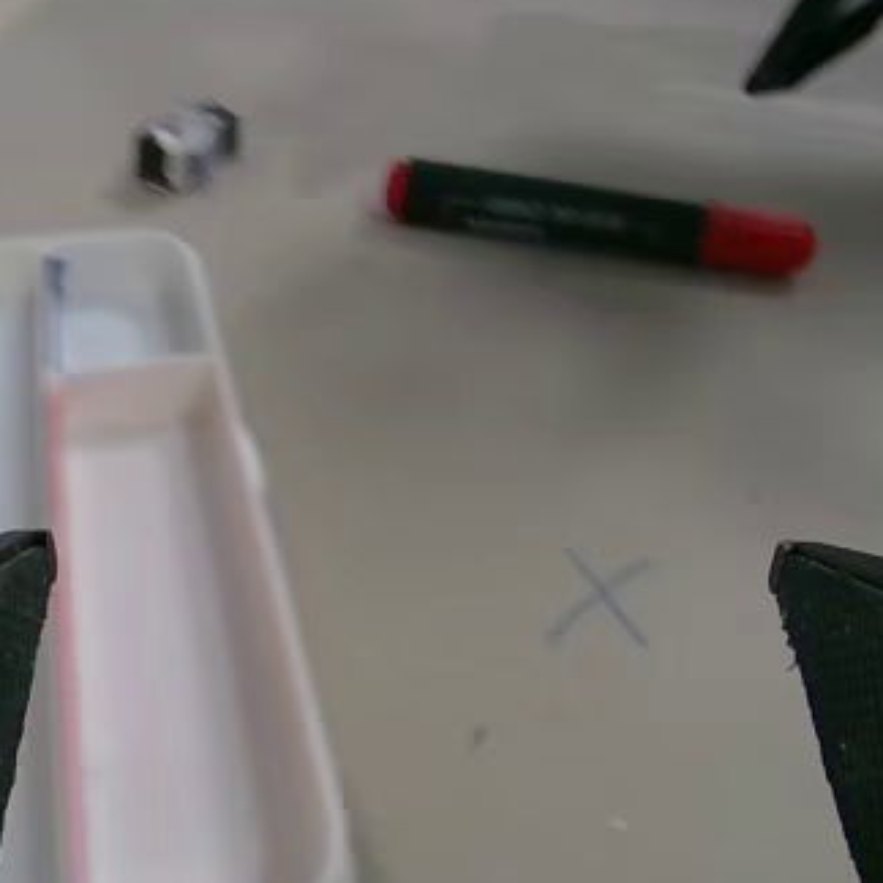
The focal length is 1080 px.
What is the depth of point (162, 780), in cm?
18.2
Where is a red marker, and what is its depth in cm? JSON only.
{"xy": [442, 197], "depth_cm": 30.5}
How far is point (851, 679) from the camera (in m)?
0.09
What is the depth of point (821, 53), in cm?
26.7
